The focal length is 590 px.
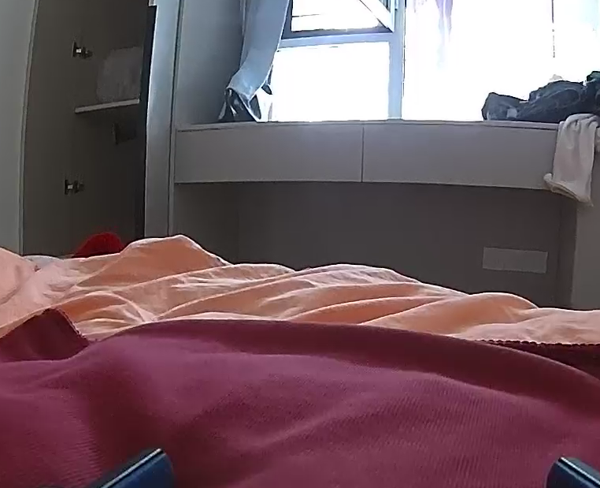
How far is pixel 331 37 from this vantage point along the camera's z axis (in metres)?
2.52

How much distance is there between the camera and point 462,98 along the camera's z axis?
246.8 centimetres

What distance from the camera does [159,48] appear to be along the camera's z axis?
74.75 inches

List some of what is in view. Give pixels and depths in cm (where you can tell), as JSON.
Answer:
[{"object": "open wardrobe", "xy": [101, 73], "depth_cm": 235.4}, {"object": "window bench", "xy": [393, 152]}]

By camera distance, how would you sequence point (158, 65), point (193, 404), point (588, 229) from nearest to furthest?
point (193, 404) < point (588, 229) < point (158, 65)

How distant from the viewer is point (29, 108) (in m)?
2.06

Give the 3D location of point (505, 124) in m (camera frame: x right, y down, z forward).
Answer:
(0.616, -0.376, 1.685)

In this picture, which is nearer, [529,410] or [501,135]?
[529,410]

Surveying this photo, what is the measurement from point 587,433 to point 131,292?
0.51 metres

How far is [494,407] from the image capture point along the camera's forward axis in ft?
0.61

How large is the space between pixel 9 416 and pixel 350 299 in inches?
17.45

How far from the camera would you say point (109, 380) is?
0.18 metres

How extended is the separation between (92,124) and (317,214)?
3.424 ft

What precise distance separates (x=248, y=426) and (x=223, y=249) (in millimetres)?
2271

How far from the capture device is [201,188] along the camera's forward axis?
2.24m

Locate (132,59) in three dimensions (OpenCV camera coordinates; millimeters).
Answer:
(-709, -784, 2314)

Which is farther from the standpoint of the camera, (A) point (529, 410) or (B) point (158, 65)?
(B) point (158, 65)

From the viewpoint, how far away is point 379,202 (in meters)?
2.34
